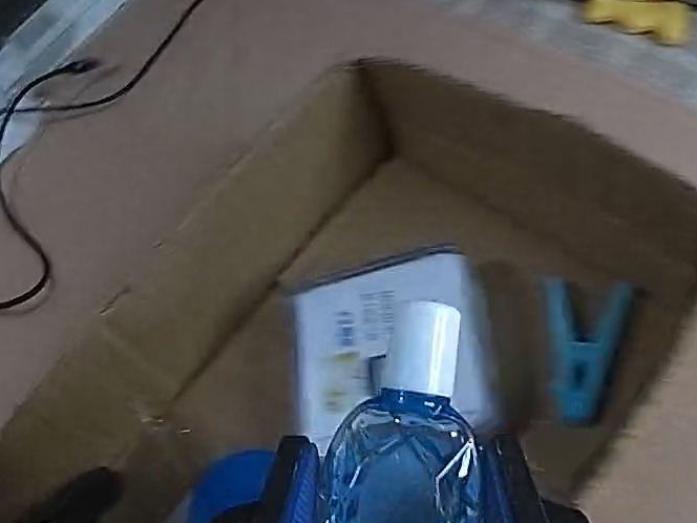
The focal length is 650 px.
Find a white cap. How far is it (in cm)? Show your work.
Pixel: (420, 362)
Endpoints: (415, 392), (429, 301)
Size in pixels = √((429 - 415)² + (392 - 301)²) = 92 px
Actual size ≈ 1.7 cm
Depth = focal length × actual size / size in pixels = 650 × 1.7 / 92 = 12.0 cm
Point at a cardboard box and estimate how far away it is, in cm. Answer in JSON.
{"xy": [391, 159], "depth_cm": 29.7}
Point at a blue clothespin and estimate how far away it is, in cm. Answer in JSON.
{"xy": [583, 362], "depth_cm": 21.5}
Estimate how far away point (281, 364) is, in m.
0.264
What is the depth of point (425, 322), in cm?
12.2
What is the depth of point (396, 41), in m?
0.348
